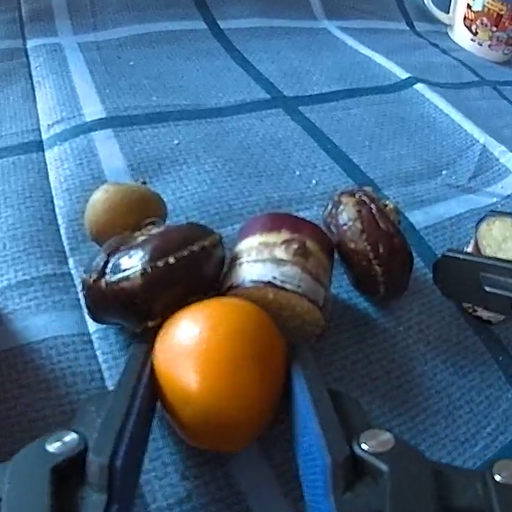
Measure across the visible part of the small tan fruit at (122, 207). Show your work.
Physical size ≈ 2.8 cm
Endpoints: (83, 222), (159, 194)
Size in the image = sqrt((159 - 83)^2 + (222 - 194)^2) = 81 px
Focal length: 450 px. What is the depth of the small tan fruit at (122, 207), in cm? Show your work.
Depth = focal length * physical size / size in the image = 450 * 2.8 / 81 = 15.6 cm
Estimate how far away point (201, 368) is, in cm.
9.8
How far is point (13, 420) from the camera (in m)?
0.116
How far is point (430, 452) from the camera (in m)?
0.118
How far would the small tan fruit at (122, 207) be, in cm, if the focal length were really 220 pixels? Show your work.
Depth = focal length * physical size / size in the image = 220 * 2.8 / 81 = 7.6 cm
